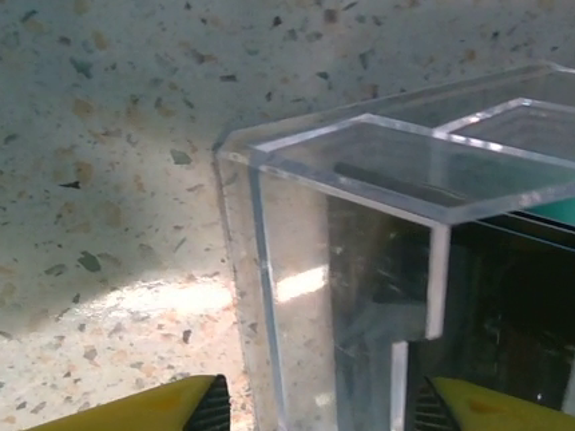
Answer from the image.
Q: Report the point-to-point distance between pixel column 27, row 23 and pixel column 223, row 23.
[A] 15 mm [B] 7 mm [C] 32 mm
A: [C]
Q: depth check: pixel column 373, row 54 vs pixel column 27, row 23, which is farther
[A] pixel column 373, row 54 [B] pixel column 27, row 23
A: [A]
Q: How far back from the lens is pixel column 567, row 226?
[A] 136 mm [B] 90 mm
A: [B]
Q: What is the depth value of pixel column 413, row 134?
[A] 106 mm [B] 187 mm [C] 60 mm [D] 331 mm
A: [A]
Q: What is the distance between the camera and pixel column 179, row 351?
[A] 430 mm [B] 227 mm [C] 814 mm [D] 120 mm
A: [D]
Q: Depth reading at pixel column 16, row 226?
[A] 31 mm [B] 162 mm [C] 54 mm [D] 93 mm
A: [D]
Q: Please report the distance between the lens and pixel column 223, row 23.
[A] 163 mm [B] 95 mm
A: [B]
